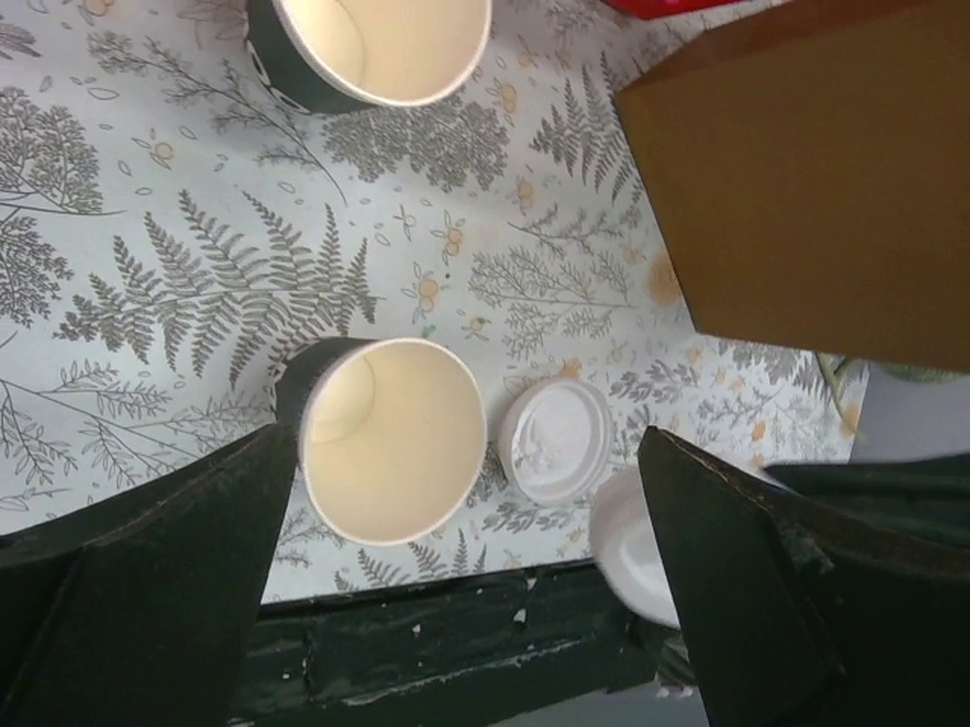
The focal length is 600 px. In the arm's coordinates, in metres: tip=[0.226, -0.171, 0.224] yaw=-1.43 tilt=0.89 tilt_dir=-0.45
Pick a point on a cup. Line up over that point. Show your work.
Cup: pixel (388, 67)
Where the gripper would land: (320, 375)
Offset right in the image ≈ 0.057 m
Offset up in the image ≈ 0.136 m
Image right, in the arm's axes = (cos(yaw), sin(yaw)) = (cos(-1.43), sin(-1.43)) = (0.140, -0.990)
Image up, in the arm's axes = (-sin(yaw), cos(yaw)) = (0.990, 0.140)
Move = offset right · image right + offset up · image up = 0.057 · (0.140, -0.990) + 0.136 · (0.990, 0.140) = (0.143, -0.037) m
New position = tip + move = (0.226, -0.171) + (0.143, -0.037) = (0.369, -0.208) m
Distance to move = √(0.143² + (-0.037)²) = 0.148 m
Lined up before moving (within 0.02 m)? 0.148 ≥ 0.02, so no
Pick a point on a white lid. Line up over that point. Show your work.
White lid: pixel (556, 427)
Where the gripper would land: (320, 375)
Offset right in the image ≈ 0.197 m
Offset up in the image ≈ -0.070 m
Image right, in the arm's axes = (cos(yaw), sin(yaw)) = (cos(-1.43), sin(-1.43)) = (0.140, -0.990)
Image up, in the arm's axes = (-sin(yaw), cos(yaw)) = (0.990, 0.140)
Move = offset right · image right + offset up · image up = 0.197 · (0.140, -0.990) + (-0.070) · (0.990, 0.140) = (-0.042, -0.205) m
New position = tip + move = (0.226, -0.171) + (-0.042, -0.205) = (0.184, -0.376) m
Distance to move = √((-0.042)² + (-0.205)²) = 0.209 m
Lined up before moving (within 0.02 m)? 0.209 ≥ 0.02, so no
